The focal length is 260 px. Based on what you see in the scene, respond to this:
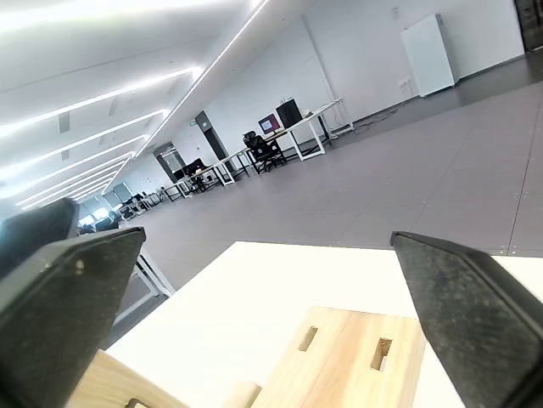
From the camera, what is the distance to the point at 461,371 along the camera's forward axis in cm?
6.4

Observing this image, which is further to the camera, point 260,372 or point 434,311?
point 260,372

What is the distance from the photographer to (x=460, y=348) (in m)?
0.064

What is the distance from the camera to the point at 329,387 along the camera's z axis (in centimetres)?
25.8

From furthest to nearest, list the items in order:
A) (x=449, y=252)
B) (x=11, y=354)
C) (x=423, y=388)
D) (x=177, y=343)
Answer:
(x=177, y=343), (x=423, y=388), (x=449, y=252), (x=11, y=354)

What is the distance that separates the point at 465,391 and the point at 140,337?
63.4 cm

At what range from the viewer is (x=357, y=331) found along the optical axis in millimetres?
300

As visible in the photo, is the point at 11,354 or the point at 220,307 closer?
the point at 11,354

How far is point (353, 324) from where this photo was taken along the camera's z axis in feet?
1.034

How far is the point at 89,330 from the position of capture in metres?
0.067

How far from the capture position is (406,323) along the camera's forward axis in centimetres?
28.1

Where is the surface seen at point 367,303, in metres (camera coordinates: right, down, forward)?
(0.128, 0.111, 0.340)

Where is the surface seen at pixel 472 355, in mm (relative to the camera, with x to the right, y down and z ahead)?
(48, 32, 60)

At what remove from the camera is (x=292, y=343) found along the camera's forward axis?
0.334 meters

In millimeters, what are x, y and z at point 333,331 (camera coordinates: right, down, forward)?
(77, 139, 319)

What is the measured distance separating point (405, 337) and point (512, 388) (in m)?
0.252

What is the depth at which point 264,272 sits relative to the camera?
21.90 inches

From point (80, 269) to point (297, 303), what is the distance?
0.381 meters

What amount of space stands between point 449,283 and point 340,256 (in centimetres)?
41.9

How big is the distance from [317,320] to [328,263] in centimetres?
13.7

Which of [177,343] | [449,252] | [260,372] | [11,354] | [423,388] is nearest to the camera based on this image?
[11,354]

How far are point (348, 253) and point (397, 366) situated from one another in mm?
238
